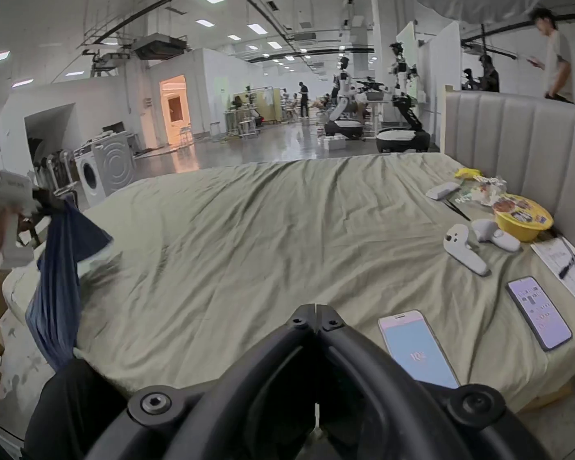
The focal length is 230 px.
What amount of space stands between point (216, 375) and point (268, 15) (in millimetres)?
8677

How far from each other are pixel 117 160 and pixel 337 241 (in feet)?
9.799

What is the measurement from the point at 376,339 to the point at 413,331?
0.186 feet

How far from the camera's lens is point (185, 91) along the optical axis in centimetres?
626.4

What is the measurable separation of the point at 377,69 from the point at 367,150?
3.301 metres

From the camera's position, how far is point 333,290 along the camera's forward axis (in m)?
0.400

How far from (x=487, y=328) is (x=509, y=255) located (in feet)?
0.744

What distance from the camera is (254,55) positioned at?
20.939 ft

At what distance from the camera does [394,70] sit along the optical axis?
2150 millimetres

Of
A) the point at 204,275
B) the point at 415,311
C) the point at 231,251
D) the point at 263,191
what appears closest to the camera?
the point at 415,311

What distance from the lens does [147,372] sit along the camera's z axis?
283 millimetres

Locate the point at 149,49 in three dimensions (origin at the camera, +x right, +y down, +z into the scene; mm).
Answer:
(-4315, -5055, 4679)

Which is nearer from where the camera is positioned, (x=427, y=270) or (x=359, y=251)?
(x=427, y=270)

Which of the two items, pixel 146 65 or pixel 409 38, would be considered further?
pixel 146 65

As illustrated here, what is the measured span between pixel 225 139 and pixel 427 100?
4.996m

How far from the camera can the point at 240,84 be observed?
262.28 inches

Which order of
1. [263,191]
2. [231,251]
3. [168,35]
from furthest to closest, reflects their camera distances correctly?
1. [168,35]
2. [263,191]
3. [231,251]

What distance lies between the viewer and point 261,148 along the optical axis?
4.324m

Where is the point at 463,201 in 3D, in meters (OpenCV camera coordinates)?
(0.529, -0.075, 0.560)

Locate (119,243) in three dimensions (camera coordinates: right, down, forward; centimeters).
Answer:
(-55.4, 5.5, 64.4)

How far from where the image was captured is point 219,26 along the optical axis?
545.4cm

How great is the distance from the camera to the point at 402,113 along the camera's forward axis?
2469 millimetres
